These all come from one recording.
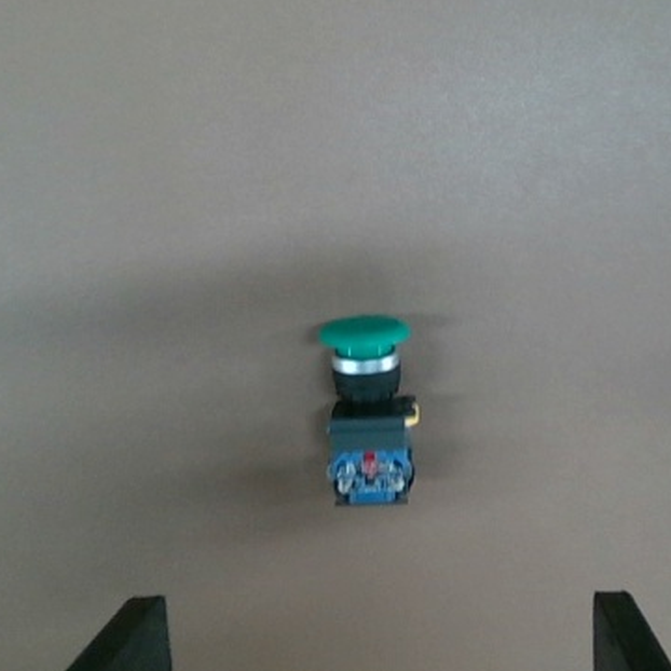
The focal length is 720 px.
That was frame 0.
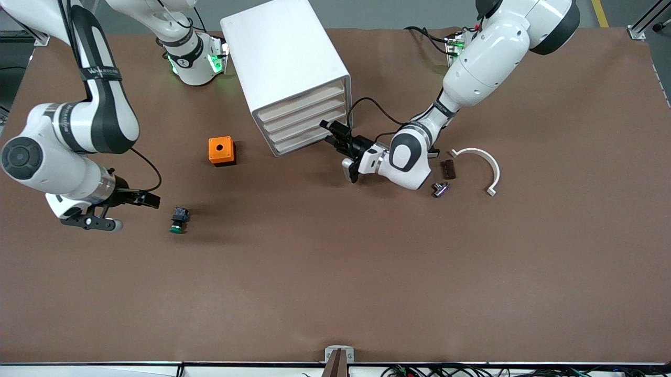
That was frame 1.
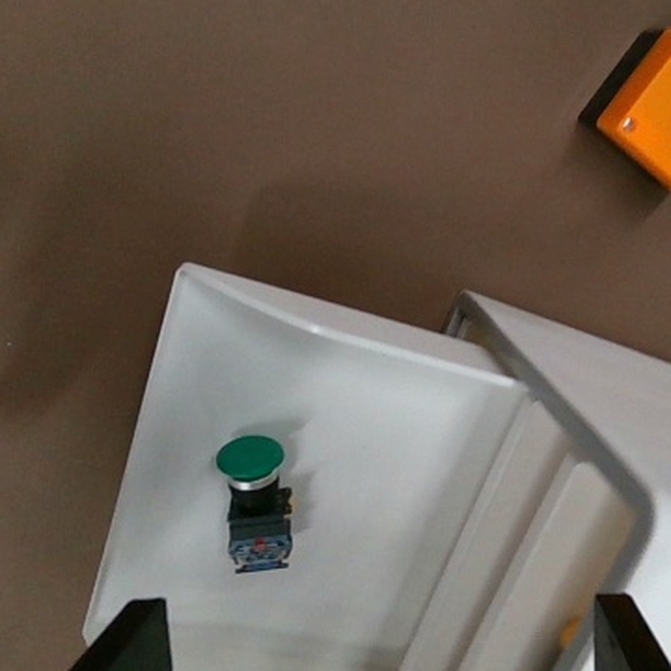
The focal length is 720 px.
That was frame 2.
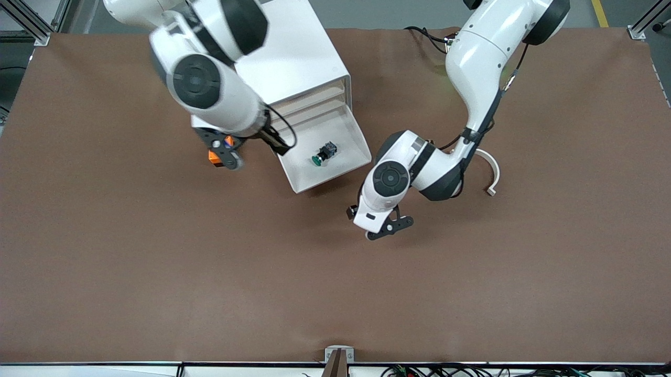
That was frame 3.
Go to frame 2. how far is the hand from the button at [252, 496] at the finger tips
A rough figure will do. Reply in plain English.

About 28 cm straight-line.

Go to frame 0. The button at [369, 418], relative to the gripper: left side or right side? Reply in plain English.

I'd say left.

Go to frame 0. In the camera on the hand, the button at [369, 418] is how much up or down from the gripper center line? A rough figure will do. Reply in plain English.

Jog 1 cm up.

